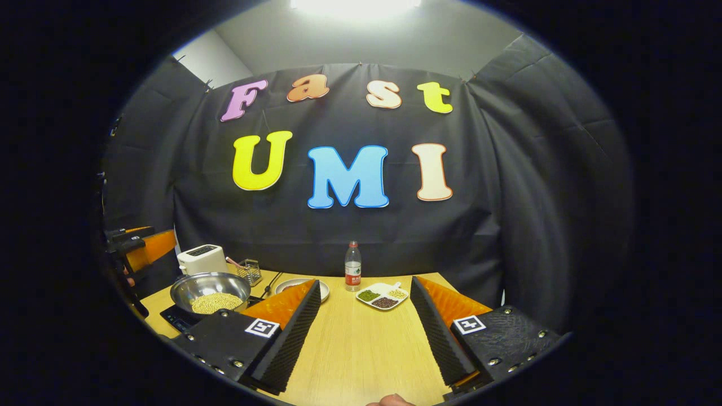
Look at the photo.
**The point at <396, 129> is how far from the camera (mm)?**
The estimated depth of the point at <396, 129> from the camera is 761 mm.

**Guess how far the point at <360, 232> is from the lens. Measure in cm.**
From the viewpoint of this photo, the point at <360, 232> is 74.8 cm away.

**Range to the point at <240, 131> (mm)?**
The z-distance from the camera to the point at <240, 131> is 743 mm.

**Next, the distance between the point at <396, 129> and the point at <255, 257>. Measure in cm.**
The real-world distance between the point at <396, 129> and the point at <255, 257> is approximately 96.4 cm.

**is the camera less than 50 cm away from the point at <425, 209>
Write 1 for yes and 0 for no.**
0

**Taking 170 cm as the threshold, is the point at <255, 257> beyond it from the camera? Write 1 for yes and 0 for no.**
0

